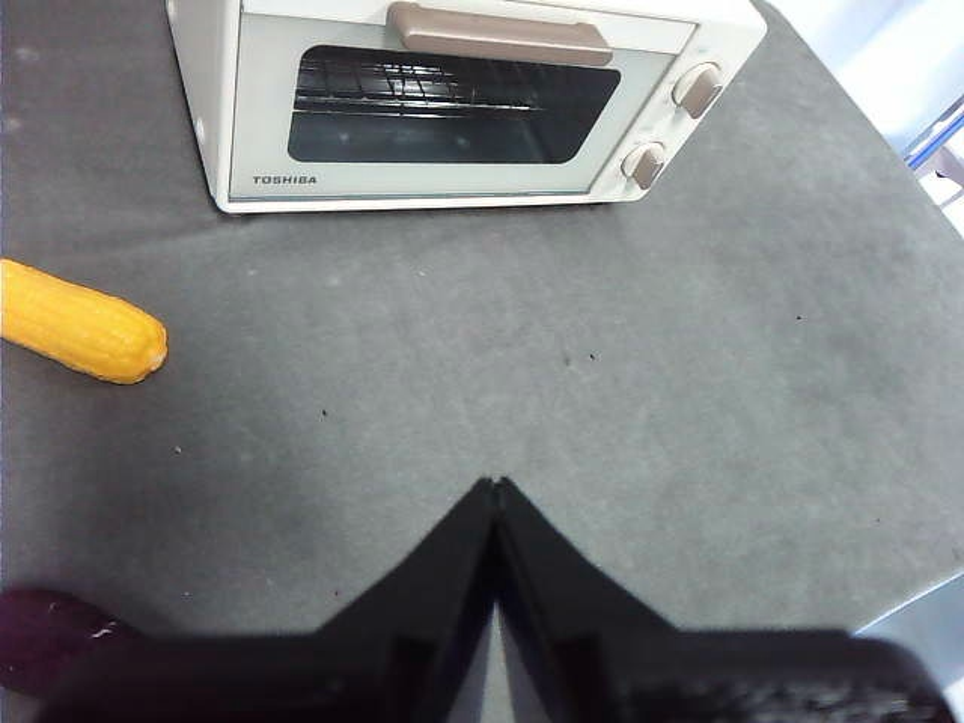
- the small ridged yellow-orange vegetable located at column 98, row 335 depth (from camera) (cm): 37
- the small ridged yellow-orange vegetable located at column 98, row 335 side relative to gripper (left/right): left
